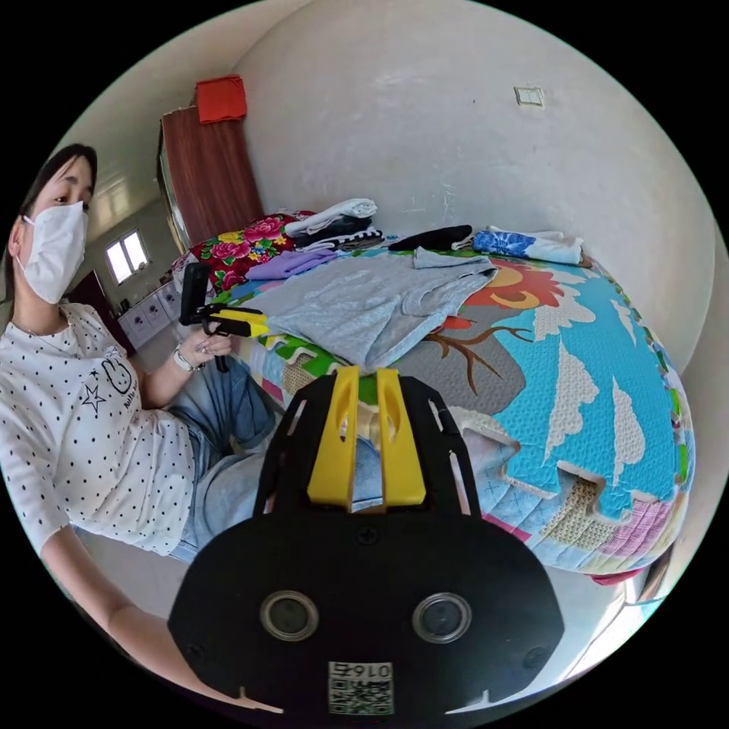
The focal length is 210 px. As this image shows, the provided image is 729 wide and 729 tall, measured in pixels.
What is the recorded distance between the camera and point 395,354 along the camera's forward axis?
0.229 m

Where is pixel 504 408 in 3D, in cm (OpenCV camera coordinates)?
(11.6, 3.3, 15.9)

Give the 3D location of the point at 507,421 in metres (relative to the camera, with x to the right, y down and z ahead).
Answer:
(0.113, 0.042, 0.150)

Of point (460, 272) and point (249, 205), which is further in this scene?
point (249, 205)

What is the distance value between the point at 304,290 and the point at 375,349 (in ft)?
1.275

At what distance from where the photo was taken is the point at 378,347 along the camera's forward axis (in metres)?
0.252

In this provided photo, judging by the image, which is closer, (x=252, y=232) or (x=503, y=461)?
(x=503, y=461)

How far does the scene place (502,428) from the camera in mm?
147

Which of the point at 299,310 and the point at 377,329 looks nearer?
the point at 377,329

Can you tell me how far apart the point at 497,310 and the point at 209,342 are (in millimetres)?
484

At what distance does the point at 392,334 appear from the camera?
0.266 meters

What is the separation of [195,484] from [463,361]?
1.770 ft

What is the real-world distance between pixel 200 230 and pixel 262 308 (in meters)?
1.536

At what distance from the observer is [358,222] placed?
92.5 cm

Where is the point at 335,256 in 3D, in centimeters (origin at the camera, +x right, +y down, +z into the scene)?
(-15.0, -52.1, 90.1)

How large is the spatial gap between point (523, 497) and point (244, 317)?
419mm

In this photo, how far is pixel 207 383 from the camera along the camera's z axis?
0.601m

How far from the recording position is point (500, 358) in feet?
0.667

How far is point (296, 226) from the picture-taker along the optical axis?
949 millimetres

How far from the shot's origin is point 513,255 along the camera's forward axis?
0.543 m

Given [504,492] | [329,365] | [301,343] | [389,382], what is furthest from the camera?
[301,343]

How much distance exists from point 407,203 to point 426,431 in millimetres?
1255

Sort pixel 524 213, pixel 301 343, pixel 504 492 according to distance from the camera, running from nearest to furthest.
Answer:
pixel 504 492, pixel 301 343, pixel 524 213
